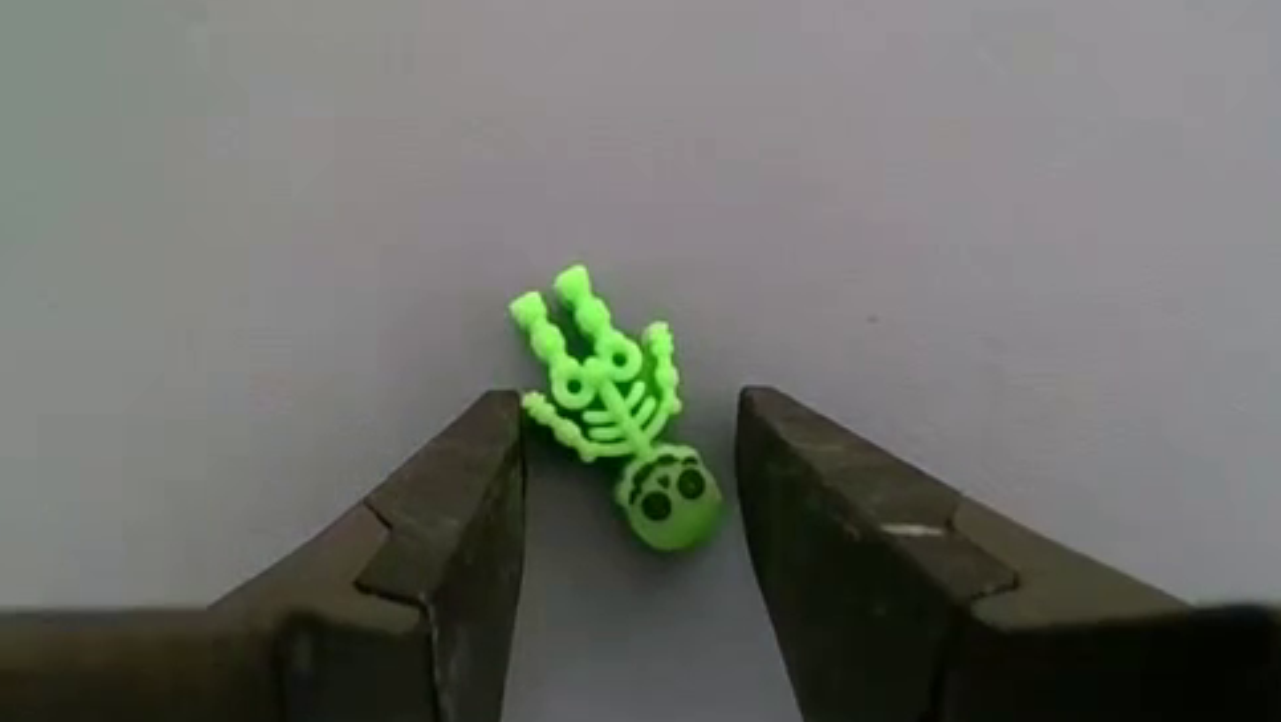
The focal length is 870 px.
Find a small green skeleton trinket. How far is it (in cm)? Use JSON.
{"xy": [613, 402], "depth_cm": 10.1}
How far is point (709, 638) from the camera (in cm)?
10.5
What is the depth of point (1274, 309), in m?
0.113
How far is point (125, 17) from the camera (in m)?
0.116
